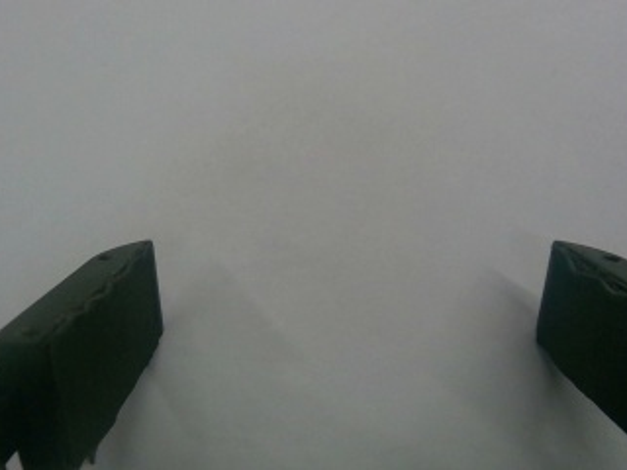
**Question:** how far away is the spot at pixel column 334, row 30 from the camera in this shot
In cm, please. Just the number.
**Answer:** 14.8

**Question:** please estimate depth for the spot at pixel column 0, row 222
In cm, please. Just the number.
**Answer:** 11.1

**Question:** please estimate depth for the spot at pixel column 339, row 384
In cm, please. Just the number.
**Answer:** 9.3

